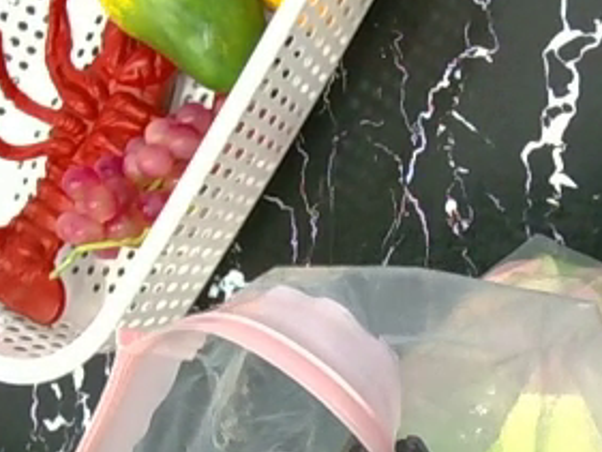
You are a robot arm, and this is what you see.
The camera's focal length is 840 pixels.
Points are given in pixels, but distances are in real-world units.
The estimated distance from point <155, 183> to point <483, 247> is 176 mm.
The range from the camera to point <286, 78> is 430 mm.
The range from the camera to point <483, 247> is 416 mm.
The segment joining point <127, 1> and point <382, 7> has a length of 133 mm.
The camera sees point <127, 1> at a depth of 454 mm.
